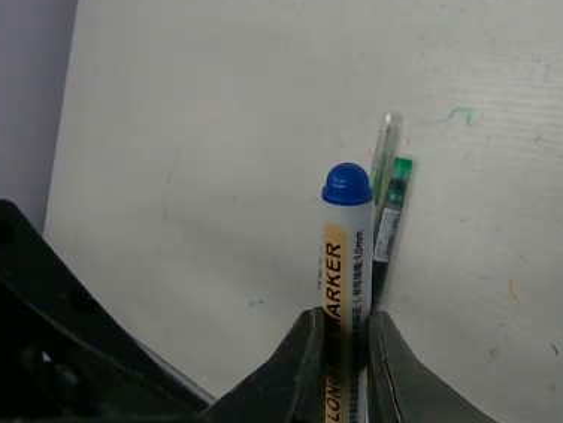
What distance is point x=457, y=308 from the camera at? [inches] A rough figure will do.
About 11 in
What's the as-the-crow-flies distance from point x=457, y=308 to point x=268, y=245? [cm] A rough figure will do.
About 15 cm
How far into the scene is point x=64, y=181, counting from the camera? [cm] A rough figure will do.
About 68 cm
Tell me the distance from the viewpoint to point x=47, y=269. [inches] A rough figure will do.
About 8 in
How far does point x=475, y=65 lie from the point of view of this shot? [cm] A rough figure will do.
About 29 cm
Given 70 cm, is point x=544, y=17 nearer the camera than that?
Yep
